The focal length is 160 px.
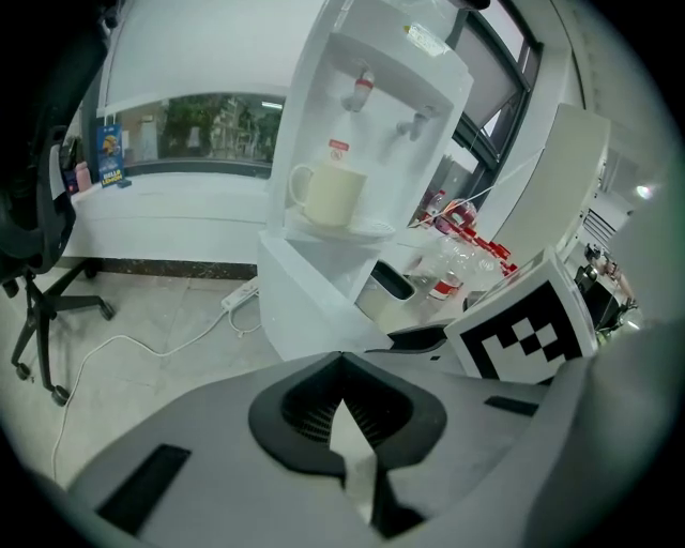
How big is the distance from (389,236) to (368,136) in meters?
0.199

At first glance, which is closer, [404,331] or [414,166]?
[404,331]

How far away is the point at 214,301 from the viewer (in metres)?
0.531

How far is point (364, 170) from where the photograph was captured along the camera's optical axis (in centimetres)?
26.9

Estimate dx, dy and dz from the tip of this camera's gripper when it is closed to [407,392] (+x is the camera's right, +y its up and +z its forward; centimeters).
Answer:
(2.0, 0.3, -5.2)

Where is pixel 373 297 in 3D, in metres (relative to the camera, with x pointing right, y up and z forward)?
(0.127, -0.092, 0.659)

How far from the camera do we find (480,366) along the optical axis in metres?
0.062

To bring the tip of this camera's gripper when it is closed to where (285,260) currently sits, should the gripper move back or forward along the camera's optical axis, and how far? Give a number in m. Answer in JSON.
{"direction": "forward", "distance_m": 0.140}

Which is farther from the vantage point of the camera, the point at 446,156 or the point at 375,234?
the point at 446,156

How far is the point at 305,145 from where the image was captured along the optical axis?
0.211 metres

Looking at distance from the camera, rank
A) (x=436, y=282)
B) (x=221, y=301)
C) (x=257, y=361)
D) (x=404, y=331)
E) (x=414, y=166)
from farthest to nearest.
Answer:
1. (x=436, y=282)
2. (x=221, y=301)
3. (x=257, y=361)
4. (x=414, y=166)
5. (x=404, y=331)

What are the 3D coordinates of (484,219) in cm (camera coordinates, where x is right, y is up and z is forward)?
(112.7, 43.8, 100.6)

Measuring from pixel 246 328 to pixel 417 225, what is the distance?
34.77 inches

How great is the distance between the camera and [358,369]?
84 millimetres

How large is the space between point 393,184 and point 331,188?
166mm

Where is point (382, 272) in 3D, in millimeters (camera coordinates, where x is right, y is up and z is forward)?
(201, 13, 790)

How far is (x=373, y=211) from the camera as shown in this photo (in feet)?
1.087

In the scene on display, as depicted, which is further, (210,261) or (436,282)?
(436,282)

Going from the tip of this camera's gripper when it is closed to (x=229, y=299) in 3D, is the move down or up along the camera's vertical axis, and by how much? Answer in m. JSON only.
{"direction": "down", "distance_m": 0.038}

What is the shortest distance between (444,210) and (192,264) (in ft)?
4.735

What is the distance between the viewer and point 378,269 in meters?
0.801

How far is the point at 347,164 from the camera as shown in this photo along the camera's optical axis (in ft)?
0.834

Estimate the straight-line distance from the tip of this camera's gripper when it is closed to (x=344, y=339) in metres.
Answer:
0.079

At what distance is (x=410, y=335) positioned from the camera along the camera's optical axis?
0.609 ft

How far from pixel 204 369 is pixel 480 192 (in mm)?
1933

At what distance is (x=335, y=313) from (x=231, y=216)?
51.4cm

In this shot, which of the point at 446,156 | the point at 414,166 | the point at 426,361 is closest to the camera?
the point at 426,361
